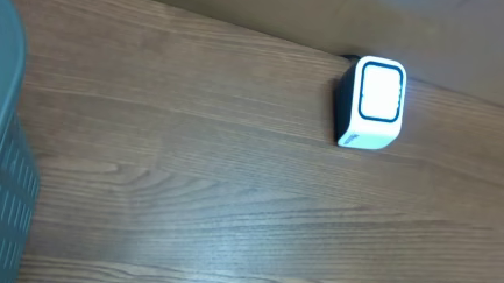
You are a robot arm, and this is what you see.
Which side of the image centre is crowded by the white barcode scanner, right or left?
Right
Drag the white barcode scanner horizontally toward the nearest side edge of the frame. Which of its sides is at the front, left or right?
Right
